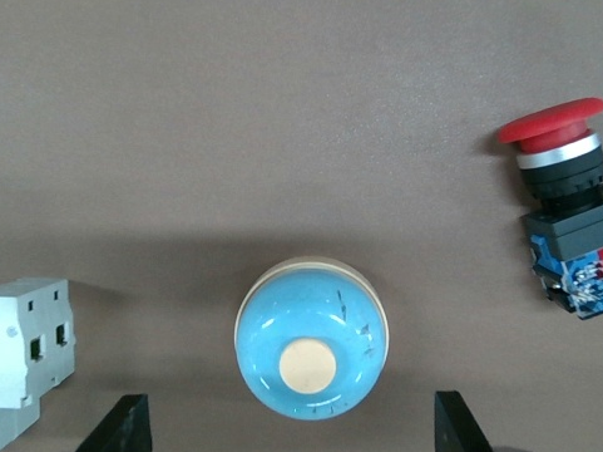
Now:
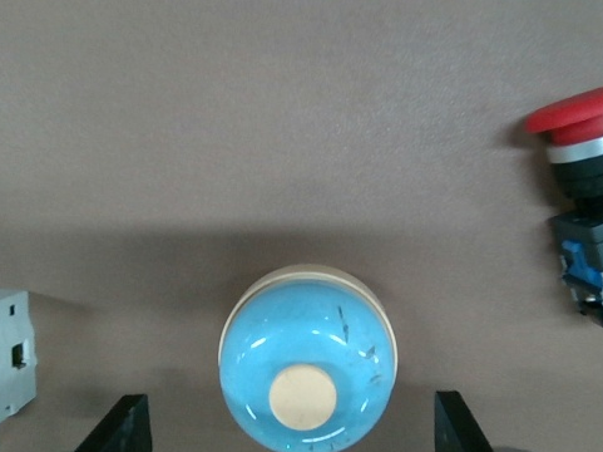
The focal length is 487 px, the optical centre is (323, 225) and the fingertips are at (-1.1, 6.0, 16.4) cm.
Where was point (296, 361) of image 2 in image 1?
[301, 336]
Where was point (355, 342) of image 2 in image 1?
[351, 320]
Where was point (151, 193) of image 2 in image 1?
[175, 194]
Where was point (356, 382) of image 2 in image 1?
[352, 354]
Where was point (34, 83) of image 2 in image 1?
[74, 99]
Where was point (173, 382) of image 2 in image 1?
[195, 358]
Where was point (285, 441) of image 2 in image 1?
[292, 405]
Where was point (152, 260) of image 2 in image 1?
[176, 252]
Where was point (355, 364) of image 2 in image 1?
[351, 339]
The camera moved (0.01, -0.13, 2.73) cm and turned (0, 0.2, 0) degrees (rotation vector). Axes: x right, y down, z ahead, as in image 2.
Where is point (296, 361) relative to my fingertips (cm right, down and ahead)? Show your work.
In image 1: (301, 336)
Lens distortion: small
With the camera's turn undone = (301, 336) rotated by (0, -0.2, 0) degrees = (299, 336)
Shift in y = 336 - 361 = -25 px
Pixels from centre = 336 - 225 = 111 px
Depth = (focal length * move down - pixels from centre * move ahead) / shift = (487 * (-0.13) - 111 * 2.73) / (-25) = (-63.31 - 303.03) / (-25) = -366.34 / (-25) = 14.7 cm
Right of the camera = (x - centre x) * depth / focal length = (296 - 323) * 14.7 / 487 = -0.8 cm
Down from the camera = (y - centre y) * depth / focal length = (361 - 225) * 14.7 / 487 = 4.1 cm
From the fingertips = (right, down, depth) - fingertips = (-0.8, 4.1, 14.7) - (-1.1, 6.0, 16.4) = (0.3, -1.9, -1.7) cm
Between the fingers? no
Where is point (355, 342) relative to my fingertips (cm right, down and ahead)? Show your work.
In image 1: (351, 320)
Lens distortion: small
With the camera's turn undone = (351, 320) rotated by (0, -0.2, 0) degrees = (349, 320)
Shift in y = 320 - 342 = -22 px
Pixels from centre = 320 - 225 = 95 px
Depth = (focal length * move down - pixels from centre * move ahead) / shift = (487 * (-0.13) - 95 * 2.73) / (-22) = (-63.31 - 259.35) / (-22) = -322.66 / (-22) = 14.7 cm
Right of the camera = (x - centre x) * depth / focal length = (355 - 323) * 14.7 / 487 = 1.0 cm
Down from the camera = (y - centre y) * depth / focal length = (342 - 225) * 14.7 / 487 = 3.5 cm
From the fingertips = (right, down, depth) - fingertips = (1.0, 3.5, 14.7) - (-1.1, 6.0, 16.4) = (2.1, -2.5, -1.7) cm
Between the fingers? no
